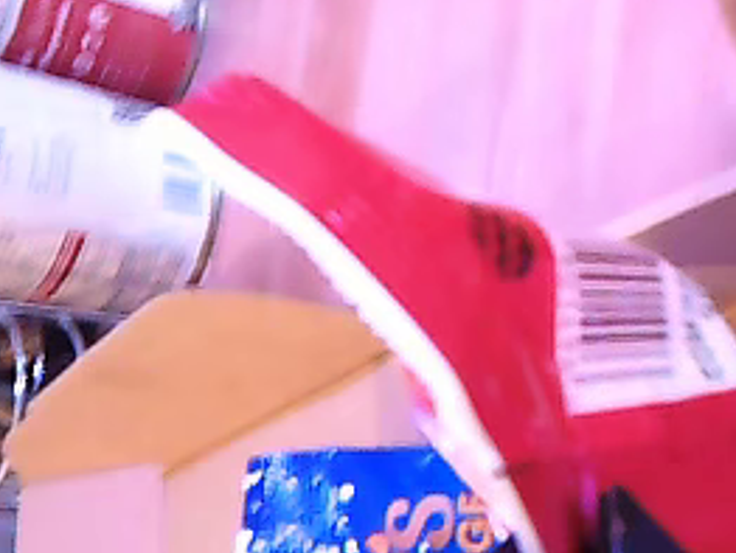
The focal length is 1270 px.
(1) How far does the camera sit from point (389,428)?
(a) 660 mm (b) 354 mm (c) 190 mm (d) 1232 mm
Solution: (b) 354 mm
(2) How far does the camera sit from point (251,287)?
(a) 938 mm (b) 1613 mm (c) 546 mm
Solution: (c) 546 mm
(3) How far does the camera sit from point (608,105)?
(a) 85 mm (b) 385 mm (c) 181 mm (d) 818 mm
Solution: (b) 385 mm
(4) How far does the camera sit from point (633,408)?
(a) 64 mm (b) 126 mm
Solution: (b) 126 mm
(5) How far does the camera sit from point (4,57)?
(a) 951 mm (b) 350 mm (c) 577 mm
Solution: (c) 577 mm
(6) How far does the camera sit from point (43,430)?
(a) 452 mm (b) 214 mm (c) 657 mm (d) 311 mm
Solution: (a) 452 mm
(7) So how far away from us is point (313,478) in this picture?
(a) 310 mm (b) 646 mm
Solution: (a) 310 mm
